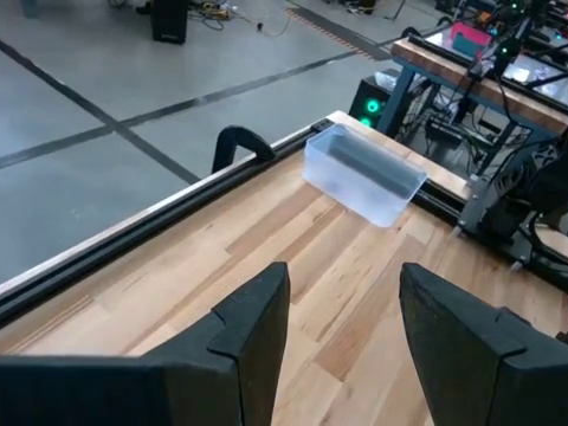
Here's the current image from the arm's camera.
> What is the distance between the spot at pixel column 296, row 101 and the spot at pixel column 174, row 115, measured point to point (feet)? Round it. Write numbers in words.
three feet
> What's the camera's distance to the spot at pixel column 296, row 101 (feet)? Round it. Write numbers in words.
ten feet
> please estimate depth for the spot at pixel column 374, row 149
Give it in feet. Round it. Write numbers in words.
two feet
> What's the camera's distance to the spot at pixel column 233, row 49 (feet)? Round it. Write numbers in words.
eleven feet
